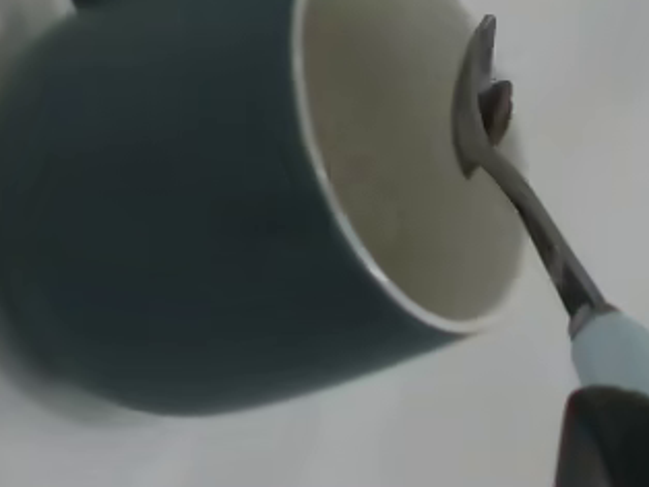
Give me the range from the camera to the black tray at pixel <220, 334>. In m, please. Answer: not found
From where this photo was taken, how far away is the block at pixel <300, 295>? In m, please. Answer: not in this picture
Locate a grey cup and estimate the distance from the camera (m). Answer: <180, 221>, 0.222 meters
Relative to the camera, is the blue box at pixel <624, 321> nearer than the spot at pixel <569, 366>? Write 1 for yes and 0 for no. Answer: not visible
